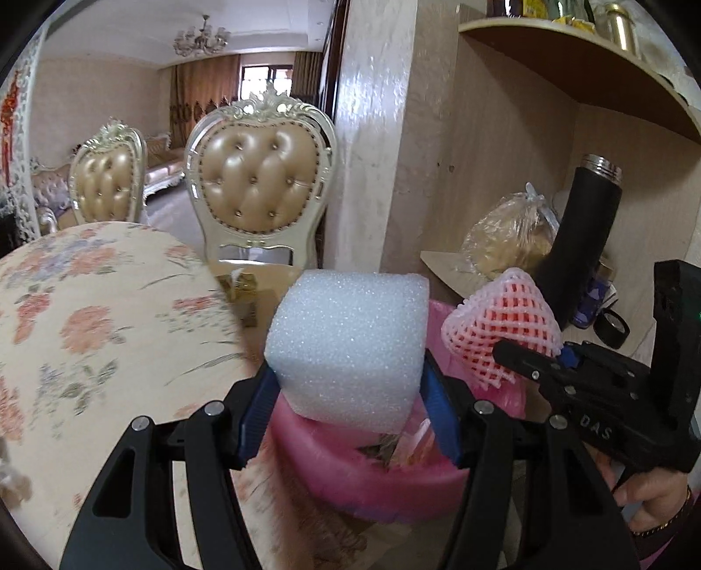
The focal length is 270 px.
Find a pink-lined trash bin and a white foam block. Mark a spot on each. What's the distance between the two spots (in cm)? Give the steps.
Pink-lined trash bin: pixel (337, 474), depth ≈ 14.1 cm
White foam block: pixel (346, 337), depth ≈ 10.0 cm
Gap in the image plane ≈ 9.9 cm
Depth gap = 14.1 - 10.0 = 4.1 cm
Total distance = √(gap in the image plane² + depth gap²) = √(9.9² + 4.1²) = 10.7 cm
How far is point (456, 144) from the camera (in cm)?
32.2
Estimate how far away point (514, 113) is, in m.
0.289
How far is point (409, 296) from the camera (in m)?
0.110
